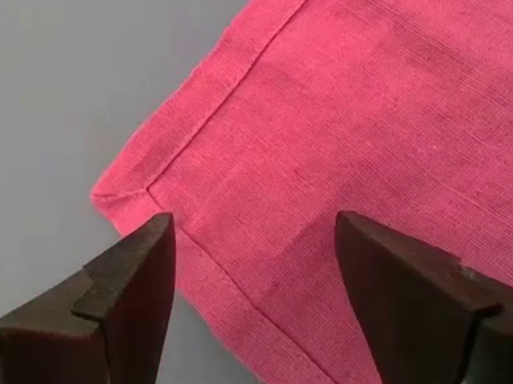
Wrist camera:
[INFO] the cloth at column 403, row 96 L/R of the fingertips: right
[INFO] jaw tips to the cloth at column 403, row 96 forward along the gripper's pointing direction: 0.02 m
